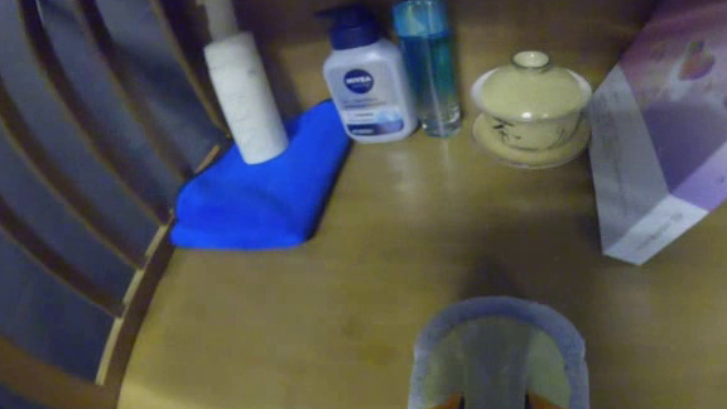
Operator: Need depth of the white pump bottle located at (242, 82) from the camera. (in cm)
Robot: It's about 30.7 centimetres away.
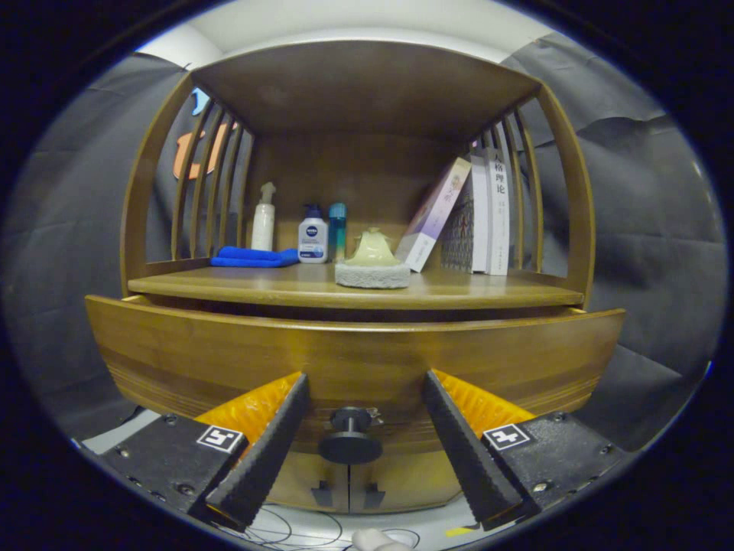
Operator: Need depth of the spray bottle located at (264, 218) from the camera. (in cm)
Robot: It's about 46.9 centimetres away.
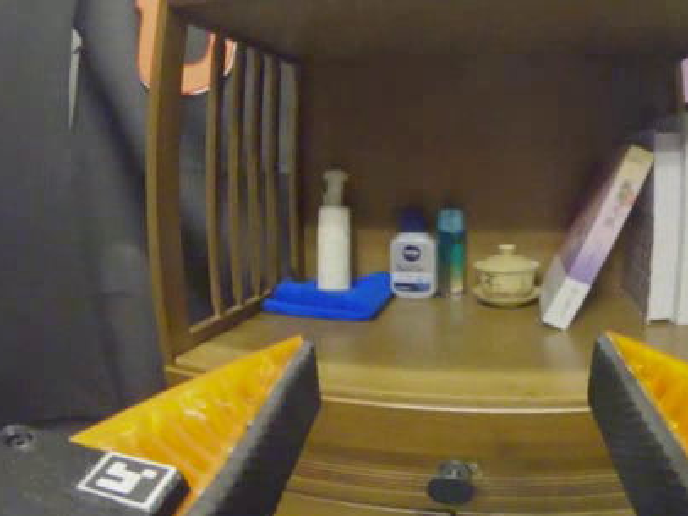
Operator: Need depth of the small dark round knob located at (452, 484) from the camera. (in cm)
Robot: It's about 40.3 centimetres away.
